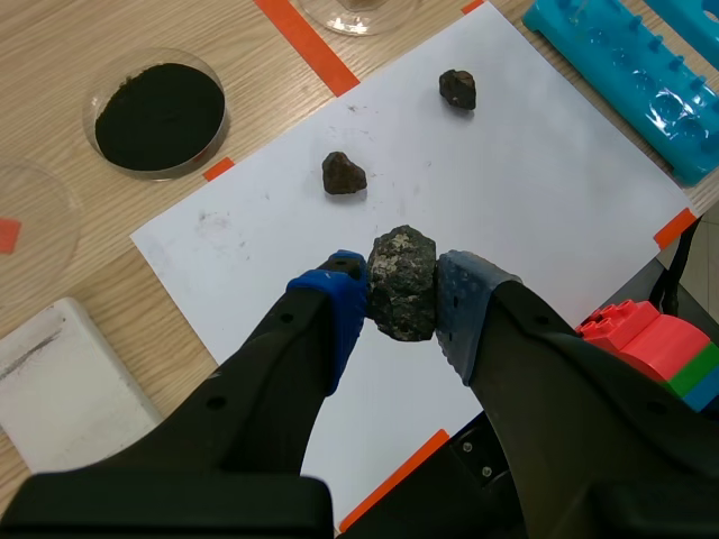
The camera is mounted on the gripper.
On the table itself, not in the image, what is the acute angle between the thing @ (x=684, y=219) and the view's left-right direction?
41°

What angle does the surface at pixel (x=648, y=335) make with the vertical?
36°

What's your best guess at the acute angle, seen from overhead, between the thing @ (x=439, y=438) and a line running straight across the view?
40°

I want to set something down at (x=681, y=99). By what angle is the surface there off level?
3°

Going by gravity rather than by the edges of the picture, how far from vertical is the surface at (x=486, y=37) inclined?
90°

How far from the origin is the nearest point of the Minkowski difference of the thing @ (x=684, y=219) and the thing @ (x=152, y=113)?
28.3 cm

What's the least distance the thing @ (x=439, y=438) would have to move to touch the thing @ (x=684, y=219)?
18.1 cm

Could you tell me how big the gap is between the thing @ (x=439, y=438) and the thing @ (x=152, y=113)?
21.5 cm

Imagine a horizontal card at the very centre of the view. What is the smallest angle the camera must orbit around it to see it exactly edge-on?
75°

